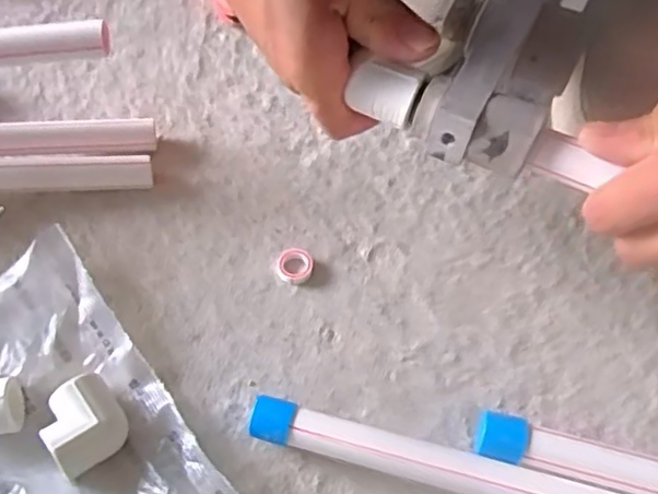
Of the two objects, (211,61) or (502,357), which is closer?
(502,357)

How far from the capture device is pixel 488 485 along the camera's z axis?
34.2 centimetres

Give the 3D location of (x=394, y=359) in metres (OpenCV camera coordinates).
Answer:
(0.035, 0.063, 0.386)

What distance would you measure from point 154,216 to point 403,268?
156 millimetres

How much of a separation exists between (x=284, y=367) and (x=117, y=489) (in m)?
0.111

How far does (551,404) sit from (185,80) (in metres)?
0.314

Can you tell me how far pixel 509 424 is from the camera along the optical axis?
0.338 meters

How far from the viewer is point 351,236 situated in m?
0.425

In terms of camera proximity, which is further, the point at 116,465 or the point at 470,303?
the point at 470,303

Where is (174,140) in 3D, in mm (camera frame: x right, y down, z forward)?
(-103, -70, 452)

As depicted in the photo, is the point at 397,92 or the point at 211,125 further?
the point at 211,125

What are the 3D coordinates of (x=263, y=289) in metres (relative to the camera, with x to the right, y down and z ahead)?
(-0.039, 0.025, 0.404)

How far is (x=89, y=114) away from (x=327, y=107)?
19.5 cm

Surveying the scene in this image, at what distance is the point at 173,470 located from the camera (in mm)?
334

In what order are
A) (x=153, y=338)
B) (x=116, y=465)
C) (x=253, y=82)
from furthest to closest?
(x=253, y=82) → (x=153, y=338) → (x=116, y=465)

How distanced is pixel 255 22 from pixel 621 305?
0.840 ft

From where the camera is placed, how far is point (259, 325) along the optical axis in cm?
39.1

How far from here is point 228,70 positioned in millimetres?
487

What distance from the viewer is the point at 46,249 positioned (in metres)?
0.391

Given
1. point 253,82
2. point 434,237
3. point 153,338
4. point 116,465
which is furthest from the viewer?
point 253,82

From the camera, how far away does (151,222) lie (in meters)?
0.421

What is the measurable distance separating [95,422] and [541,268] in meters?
0.266

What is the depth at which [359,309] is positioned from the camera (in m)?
0.401
